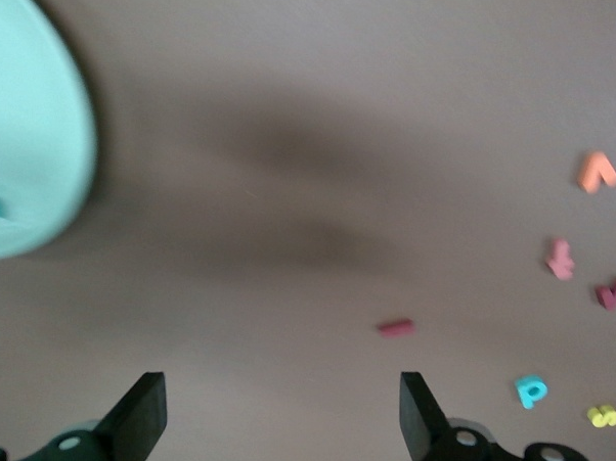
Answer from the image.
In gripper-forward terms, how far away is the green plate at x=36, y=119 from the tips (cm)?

9.6 cm

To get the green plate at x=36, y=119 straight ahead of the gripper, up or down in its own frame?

up

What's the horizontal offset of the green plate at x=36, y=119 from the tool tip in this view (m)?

left 0.163 m

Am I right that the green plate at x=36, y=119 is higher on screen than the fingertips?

yes

